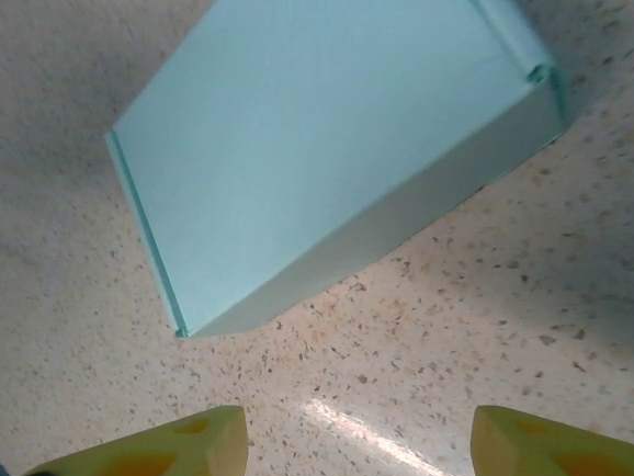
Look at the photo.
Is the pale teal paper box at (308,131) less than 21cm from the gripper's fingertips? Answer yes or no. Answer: yes
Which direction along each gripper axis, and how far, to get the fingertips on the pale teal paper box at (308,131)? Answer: left 1.5cm, up 5.1cm and forward 7.1cm
